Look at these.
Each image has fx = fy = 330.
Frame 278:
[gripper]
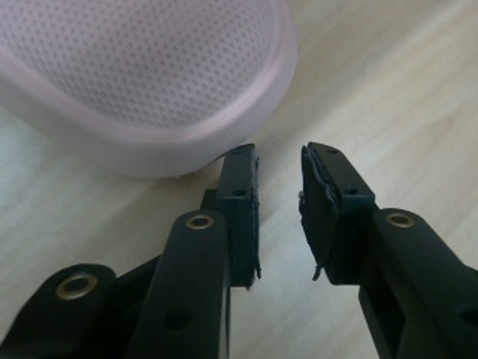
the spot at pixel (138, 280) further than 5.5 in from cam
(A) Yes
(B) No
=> (B)
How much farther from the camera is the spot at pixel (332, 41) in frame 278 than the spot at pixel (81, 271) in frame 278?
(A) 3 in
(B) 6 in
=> (A)
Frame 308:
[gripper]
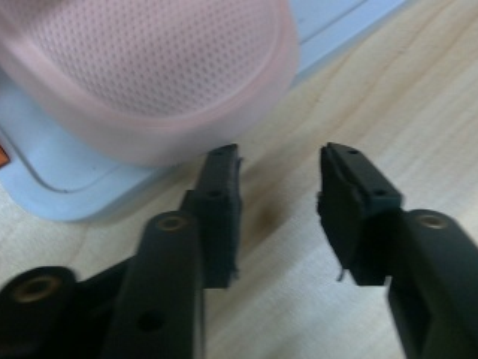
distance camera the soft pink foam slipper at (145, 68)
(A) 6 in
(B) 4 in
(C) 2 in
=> (B)
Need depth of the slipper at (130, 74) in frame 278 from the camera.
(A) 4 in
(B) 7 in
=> (A)
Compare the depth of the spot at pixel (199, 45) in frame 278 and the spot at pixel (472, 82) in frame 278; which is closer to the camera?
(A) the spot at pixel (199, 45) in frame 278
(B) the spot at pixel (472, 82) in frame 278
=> (A)
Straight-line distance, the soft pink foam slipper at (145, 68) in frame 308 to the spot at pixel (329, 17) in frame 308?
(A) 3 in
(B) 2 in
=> (A)
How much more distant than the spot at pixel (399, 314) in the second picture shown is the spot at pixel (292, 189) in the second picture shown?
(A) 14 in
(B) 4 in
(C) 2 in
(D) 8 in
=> (C)
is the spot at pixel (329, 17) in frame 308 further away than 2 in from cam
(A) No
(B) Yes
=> (B)
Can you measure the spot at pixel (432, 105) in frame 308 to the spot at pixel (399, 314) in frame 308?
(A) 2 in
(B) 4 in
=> (B)
